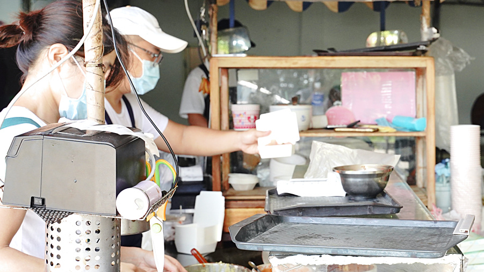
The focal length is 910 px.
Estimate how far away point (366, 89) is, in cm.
309.2
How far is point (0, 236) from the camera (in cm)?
160.8
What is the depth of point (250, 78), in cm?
302.7
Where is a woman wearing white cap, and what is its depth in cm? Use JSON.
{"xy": [147, 79], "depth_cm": 233.5}
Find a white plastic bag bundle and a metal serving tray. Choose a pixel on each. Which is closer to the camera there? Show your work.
White plastic bag bundle: at (341, 157), depth ≈ 277.6 cm
Metal serving tray: at (348, 235), depth ≈ 164.0 cm
Compare the depths: 164.0 < 277.6
Closer to the camera: metal serving tray
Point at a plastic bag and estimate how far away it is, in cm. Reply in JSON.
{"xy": [447, 88], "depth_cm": 327.0}
